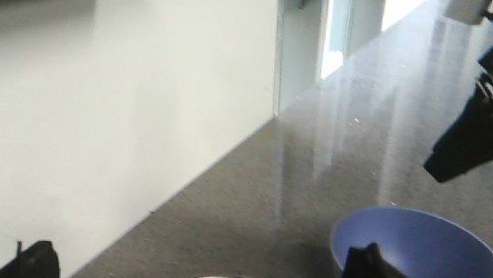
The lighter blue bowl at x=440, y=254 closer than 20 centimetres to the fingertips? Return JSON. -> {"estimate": false}
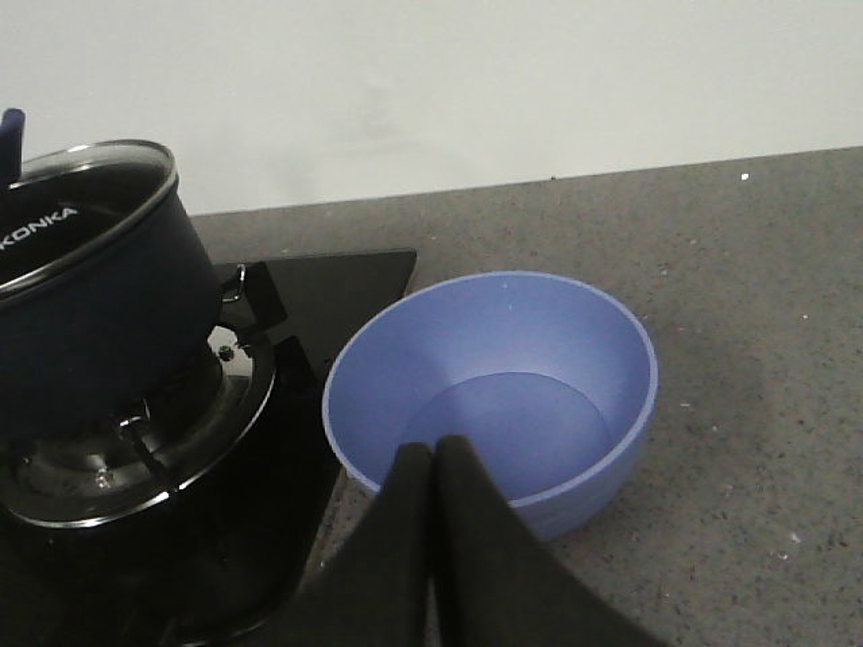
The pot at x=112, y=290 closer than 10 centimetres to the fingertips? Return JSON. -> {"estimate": false}
